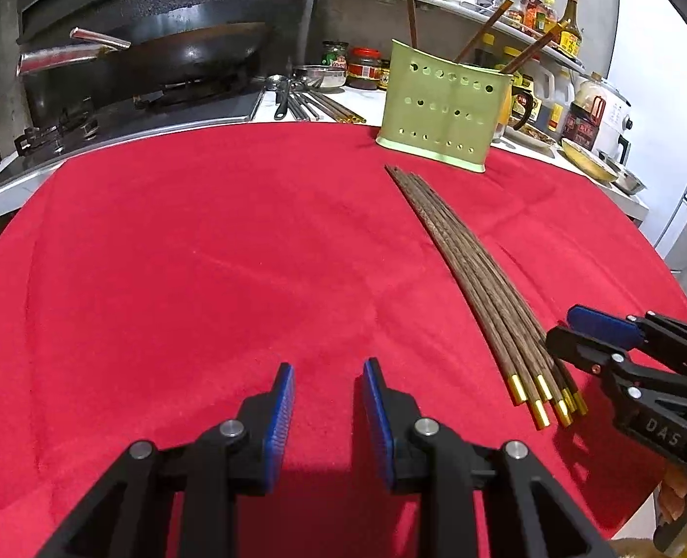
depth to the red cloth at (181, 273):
16.6 centimeters
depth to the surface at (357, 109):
48.7 centimeters
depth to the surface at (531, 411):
12.7 centimeters
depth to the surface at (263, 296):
16.1 centimeters
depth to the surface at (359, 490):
9.9 centimeters
